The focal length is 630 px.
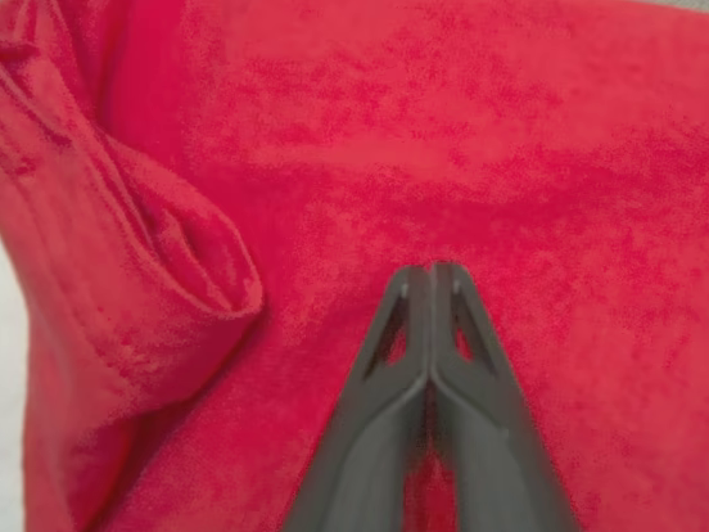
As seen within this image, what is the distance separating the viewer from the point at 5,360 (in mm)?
145

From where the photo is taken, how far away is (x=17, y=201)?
0.133m

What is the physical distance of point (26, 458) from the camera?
13.7 centimetres

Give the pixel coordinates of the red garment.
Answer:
[586,131]

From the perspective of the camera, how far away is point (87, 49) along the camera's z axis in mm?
156

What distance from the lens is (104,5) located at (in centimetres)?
15.9

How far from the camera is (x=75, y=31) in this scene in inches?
6.10
